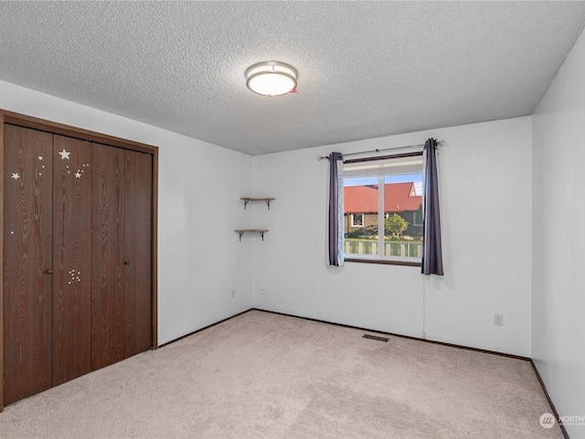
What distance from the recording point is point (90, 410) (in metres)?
2.27

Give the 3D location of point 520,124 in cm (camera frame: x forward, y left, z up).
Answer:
(319, -232, 96)

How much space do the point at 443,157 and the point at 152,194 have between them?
332 centimetres

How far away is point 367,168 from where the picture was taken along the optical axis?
13.6 ft

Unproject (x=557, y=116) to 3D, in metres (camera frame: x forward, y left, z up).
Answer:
(2.25, -1.89, 0.73)

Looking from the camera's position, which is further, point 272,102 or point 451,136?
point 451,136

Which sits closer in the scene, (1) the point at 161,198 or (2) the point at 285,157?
(1) the point at 161,198

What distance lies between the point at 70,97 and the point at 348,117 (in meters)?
2.53

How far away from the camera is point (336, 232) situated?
4106mm

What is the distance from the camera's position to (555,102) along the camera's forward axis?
90.7 inches

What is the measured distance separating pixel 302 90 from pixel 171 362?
2838 millimetres

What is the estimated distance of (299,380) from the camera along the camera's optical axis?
273 centimetres

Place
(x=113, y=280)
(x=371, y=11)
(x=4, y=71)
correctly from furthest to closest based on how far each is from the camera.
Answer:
(x=113, y=280) > (x=4, y=71) > (x=371, y=11)

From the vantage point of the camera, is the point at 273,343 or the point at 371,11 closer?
the point at 371,11

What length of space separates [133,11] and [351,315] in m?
3.85

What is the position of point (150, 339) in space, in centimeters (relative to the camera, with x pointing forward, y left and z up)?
(340, 158, -134)

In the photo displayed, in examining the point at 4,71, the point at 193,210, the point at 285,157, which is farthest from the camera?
the point at 285,157

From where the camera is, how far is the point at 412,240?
3900 mm

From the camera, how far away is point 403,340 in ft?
12.1

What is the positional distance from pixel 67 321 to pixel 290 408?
2075 mm

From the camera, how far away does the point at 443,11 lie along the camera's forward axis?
1.58m

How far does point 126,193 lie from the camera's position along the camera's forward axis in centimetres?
318

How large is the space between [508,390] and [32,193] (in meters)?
4.21
